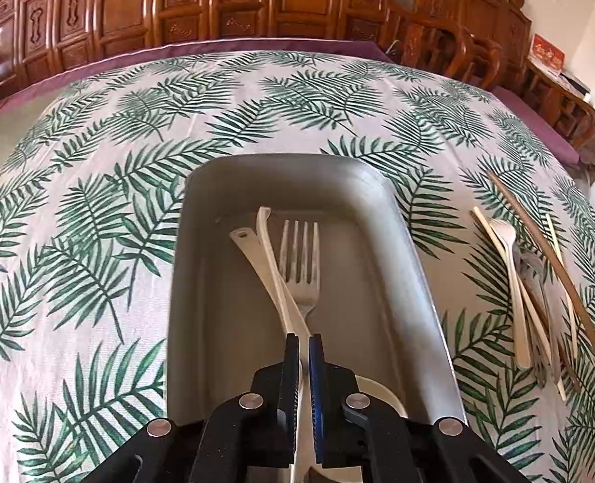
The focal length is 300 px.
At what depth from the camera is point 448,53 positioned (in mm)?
633

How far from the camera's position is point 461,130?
373mm

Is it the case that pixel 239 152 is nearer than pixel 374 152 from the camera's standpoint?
Yes

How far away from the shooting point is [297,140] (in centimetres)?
29.2

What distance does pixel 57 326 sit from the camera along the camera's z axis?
0.150 metres

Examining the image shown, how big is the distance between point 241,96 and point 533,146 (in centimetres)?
53.3

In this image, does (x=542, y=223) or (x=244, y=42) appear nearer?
(x=542, y=223)

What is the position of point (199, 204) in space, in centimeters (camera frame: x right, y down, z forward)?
(-6.0, -2.4, 17.5)

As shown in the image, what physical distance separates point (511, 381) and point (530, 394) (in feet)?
0.079

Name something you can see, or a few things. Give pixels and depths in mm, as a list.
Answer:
- slim-handled utensil [274, 278]: 160 mm

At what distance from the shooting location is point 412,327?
0.151 meters

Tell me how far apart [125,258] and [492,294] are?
28.7 centimetres

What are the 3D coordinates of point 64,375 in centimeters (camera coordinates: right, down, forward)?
(-15.1, 8.1, 13.2)

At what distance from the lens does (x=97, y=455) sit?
0.351 feet

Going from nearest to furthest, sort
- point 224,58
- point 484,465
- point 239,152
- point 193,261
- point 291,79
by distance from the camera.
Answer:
point 484,465 < point 193,261 < point 239,152 < point 291,79 < point 224,58

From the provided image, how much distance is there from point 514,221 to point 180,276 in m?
0.325

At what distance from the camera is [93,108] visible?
332 mm

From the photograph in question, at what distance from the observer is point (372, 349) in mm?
166
